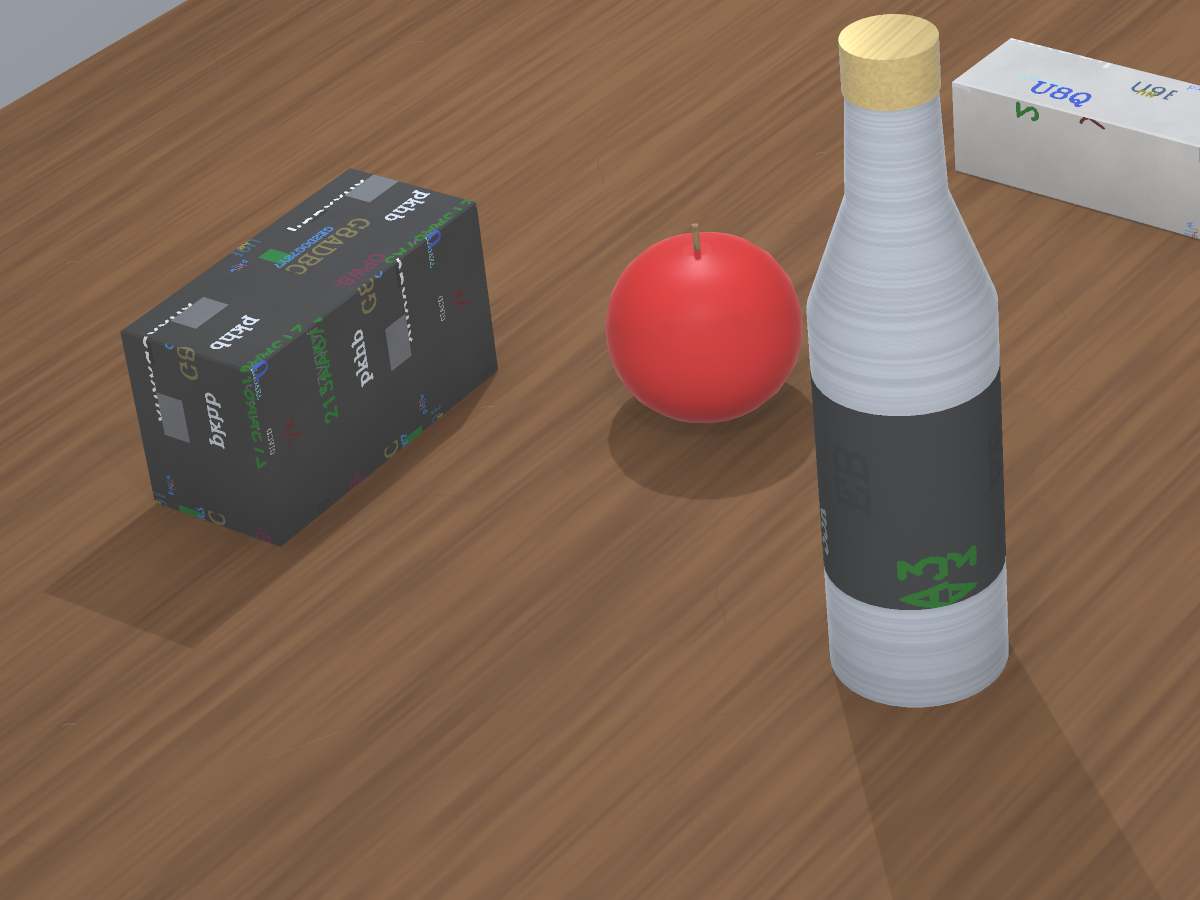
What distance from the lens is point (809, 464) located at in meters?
1.220

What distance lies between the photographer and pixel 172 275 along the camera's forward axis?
1.379 meters

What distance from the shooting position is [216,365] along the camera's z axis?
117.3cm

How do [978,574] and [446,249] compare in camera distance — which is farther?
[446,249]

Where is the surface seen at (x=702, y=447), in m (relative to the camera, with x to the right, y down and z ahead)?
(0.038, -0.001, 1.235)

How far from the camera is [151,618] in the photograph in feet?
3.863

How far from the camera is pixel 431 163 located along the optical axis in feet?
4.723

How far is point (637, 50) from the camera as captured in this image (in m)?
1.511

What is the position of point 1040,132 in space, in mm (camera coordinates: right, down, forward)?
(179, -129, 1351)

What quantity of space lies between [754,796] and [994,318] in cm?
17.1

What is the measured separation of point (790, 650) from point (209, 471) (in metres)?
0.230

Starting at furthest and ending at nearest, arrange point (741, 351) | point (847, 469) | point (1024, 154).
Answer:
1. point (1024, 154)
2. point (741, 351)
3. point (847, 469)

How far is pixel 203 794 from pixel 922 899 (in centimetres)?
24.2

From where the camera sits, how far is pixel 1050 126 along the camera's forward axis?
1.346m

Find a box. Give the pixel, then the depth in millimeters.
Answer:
(311, 354), 1191 millimeters

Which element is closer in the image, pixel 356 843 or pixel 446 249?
pixel 356 843

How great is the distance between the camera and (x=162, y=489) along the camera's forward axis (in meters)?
1.230

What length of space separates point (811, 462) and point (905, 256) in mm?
219
